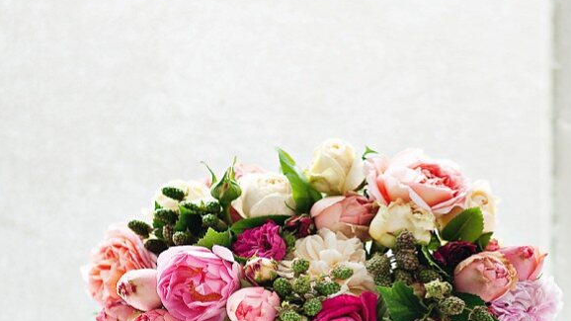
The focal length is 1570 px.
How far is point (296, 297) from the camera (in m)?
0.986
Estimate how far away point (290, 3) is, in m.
1.216
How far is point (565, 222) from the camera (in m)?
1.193
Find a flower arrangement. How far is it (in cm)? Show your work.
Position in the image: (322, 287)
Opposite edges: (90, 290), (556, 287)
Size in pixels = √((556 − 90)² + (290 − 287)²) = 466 px
Real size ≈ 29.7 cm
Depth = focal length × real size ÷ size in pixels = 1570 × 29.7 ÷ 466 = 100.1 cm
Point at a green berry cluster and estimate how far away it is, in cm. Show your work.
Position in the image: (178, 222)
Opposite edges: (131, 231), (223, 209)
Size in pixels = √((223 − 131)² + (231 − 209)²) = 95 px
Real size ≈ 6.1 cm
Depth = focal length × real size ÷ size in pixels = 1570 × 6.1 ÷ 95 = 100.8 cm
